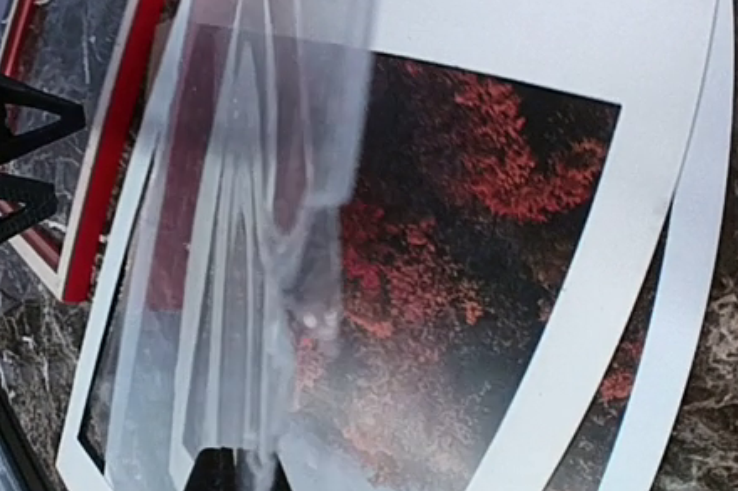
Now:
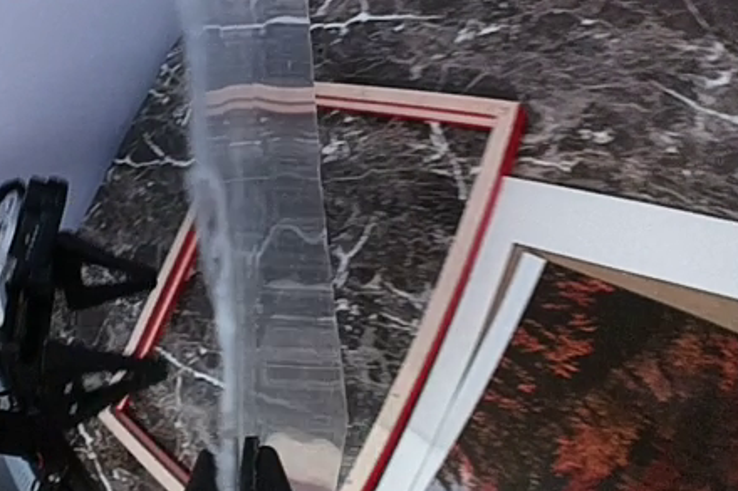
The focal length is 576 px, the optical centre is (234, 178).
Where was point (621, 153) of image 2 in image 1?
out of view
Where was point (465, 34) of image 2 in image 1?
out of view
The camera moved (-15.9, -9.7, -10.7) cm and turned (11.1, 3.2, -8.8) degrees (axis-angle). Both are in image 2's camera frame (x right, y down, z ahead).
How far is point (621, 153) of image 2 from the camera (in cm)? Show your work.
In image 1: out of view, so can't triangulate
Depth ≈ 35.7 cm
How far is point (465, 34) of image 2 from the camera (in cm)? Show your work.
In image 1: out of view, so can't triangulate
Depth ≈ 50.0 cm
